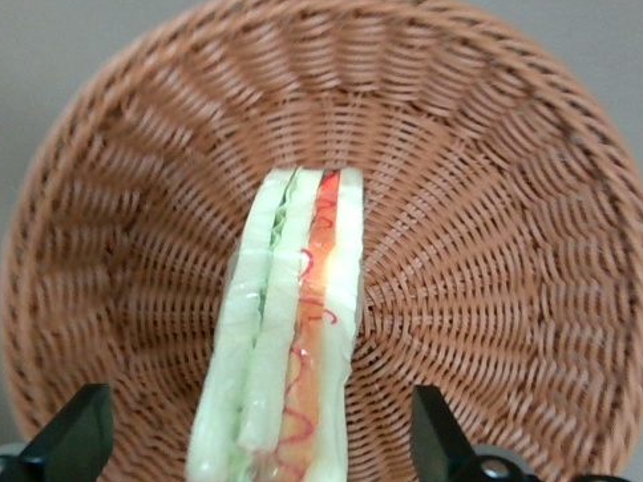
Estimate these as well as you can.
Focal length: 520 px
Using depth, how far is the spot at pixel (306, 173) from the spot at pixel (76, 3), in meters? Answer in JSON.
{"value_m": 0.151}
From this vantage point, how far off is the spot at pixel (566, 209), in meters? Answer in JSON.
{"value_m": 0.246}
Distance from camera: which is greater, the spot at pixel (521, 17) or the spot at pixel (307, 453)? Answer in JSON.
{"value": "spot at pixel (521, 17)"}
Depth of the spot at pixel (306, 173) from the viewer, in meters? Answer in JSON.
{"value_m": 0.233}
Report the depth value at the spot at pixel (76, 3). Report lengths in meters. Answer in JSON.
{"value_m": 0.255}
